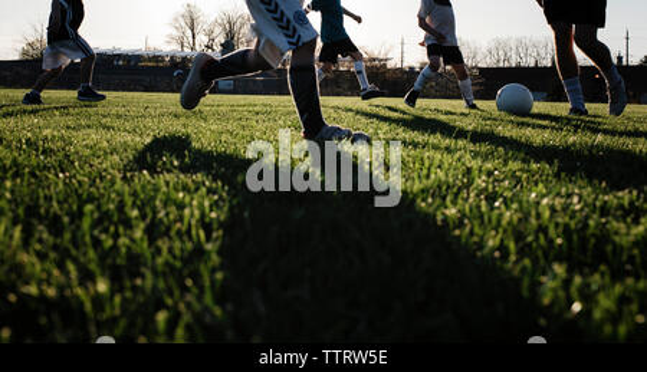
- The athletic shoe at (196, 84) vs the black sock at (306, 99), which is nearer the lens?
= black sock
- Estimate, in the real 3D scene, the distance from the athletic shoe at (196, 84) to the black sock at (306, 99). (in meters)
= 0.65
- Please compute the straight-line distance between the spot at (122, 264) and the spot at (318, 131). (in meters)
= 1.18
